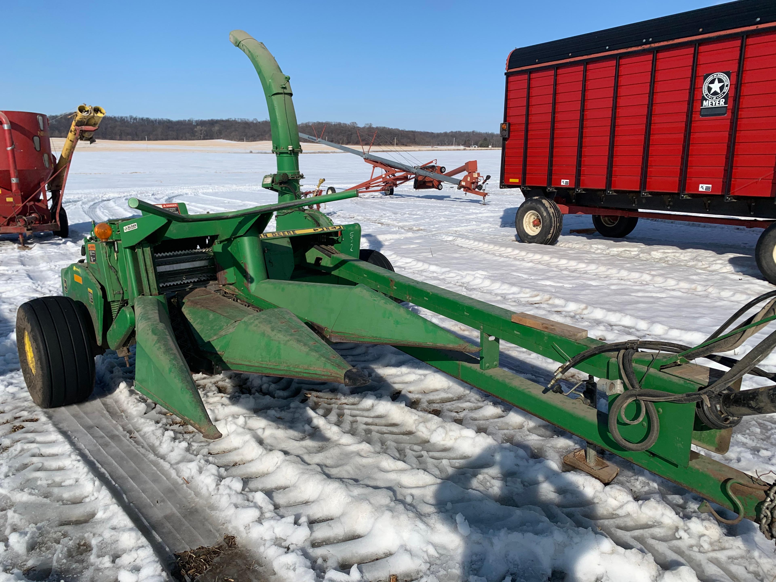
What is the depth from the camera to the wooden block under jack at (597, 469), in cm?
301.2
